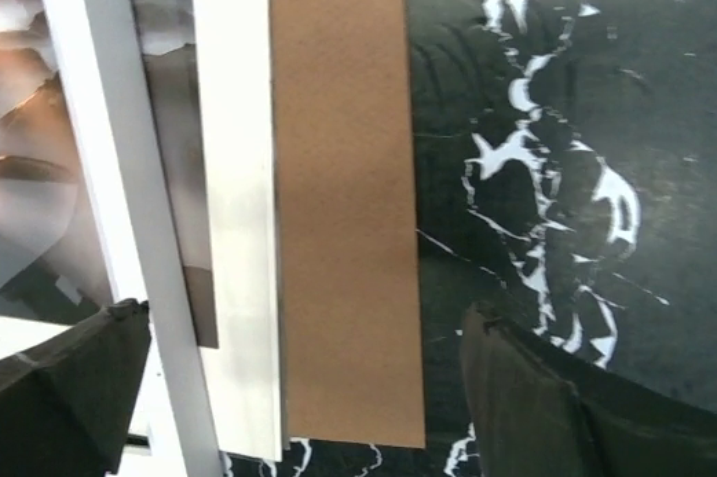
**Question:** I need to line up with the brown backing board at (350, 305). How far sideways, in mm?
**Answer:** 15 mm to the right

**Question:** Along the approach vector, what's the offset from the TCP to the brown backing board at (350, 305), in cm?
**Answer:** 4 cm

